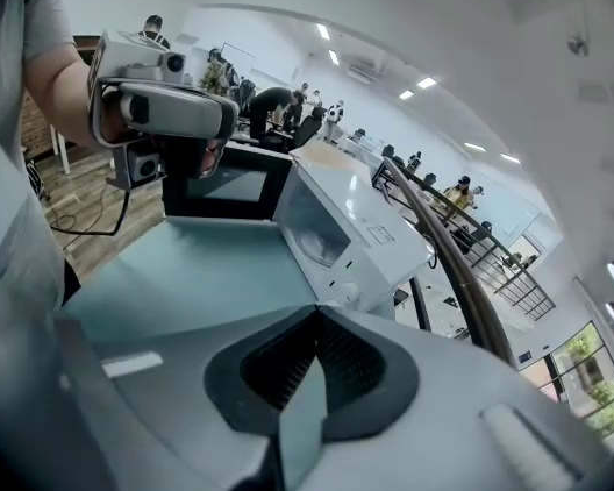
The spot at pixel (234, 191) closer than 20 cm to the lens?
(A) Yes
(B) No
(B) No
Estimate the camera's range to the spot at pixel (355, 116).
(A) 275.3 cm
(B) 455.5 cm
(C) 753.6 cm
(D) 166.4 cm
(B) 455.5 cm
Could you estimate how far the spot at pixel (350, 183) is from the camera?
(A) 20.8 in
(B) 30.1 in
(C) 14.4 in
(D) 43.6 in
(A) 20.8 in
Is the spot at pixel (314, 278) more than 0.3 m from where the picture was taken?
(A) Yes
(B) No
(A) Yes
